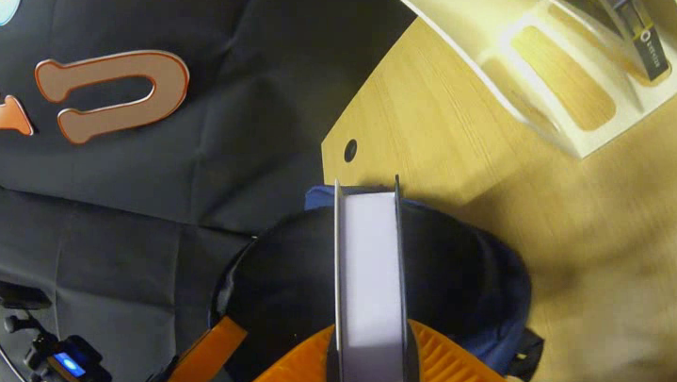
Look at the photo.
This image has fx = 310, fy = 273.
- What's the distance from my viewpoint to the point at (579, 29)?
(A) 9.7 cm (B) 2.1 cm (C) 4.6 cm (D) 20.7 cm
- (D) 20.7 cm
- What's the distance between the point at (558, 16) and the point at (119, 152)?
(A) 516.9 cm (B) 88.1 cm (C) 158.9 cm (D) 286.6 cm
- (B) 88.1 cm
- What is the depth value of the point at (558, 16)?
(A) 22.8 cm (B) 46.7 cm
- (A) 22.8 cm
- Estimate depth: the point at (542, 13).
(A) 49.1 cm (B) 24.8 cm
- (B) 24.8 cm
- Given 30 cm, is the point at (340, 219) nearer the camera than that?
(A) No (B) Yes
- (B) Yes
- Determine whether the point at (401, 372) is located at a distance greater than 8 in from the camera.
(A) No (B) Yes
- (A) No
